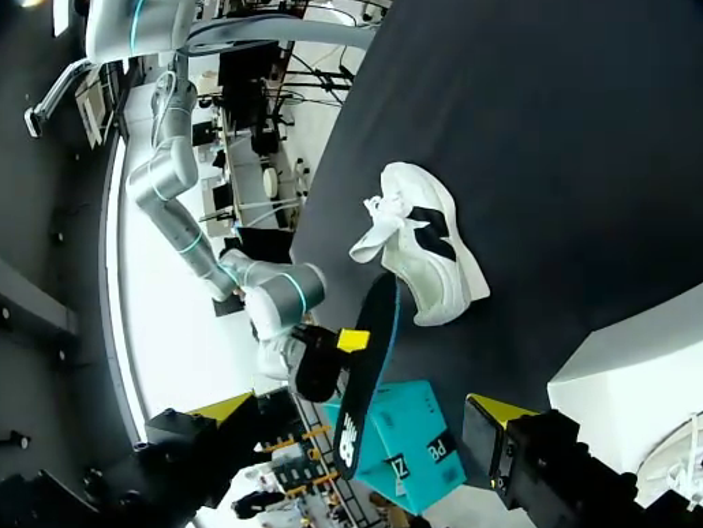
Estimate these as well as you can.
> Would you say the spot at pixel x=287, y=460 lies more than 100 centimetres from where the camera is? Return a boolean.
true
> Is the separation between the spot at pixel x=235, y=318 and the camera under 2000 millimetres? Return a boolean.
false
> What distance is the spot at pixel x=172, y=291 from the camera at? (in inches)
Looks like 121 inches.
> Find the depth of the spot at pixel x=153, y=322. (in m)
2.84 metres or so.
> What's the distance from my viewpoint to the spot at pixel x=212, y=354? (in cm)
Roughly 297 centimetres.
